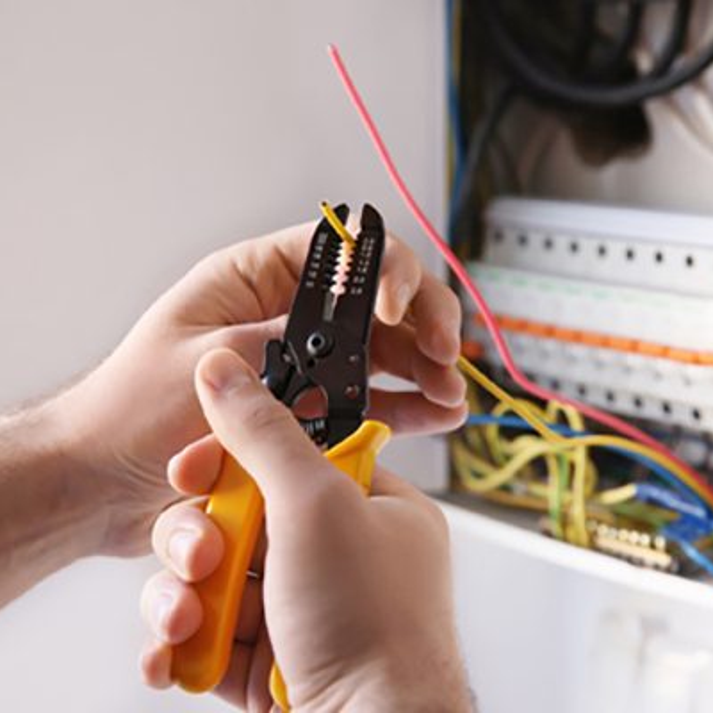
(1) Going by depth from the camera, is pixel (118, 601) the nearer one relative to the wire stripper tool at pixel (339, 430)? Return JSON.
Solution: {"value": false}
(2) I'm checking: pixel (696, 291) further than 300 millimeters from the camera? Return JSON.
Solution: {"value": true}
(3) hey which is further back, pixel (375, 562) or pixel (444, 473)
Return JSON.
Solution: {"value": "pixel (444, 473)"}
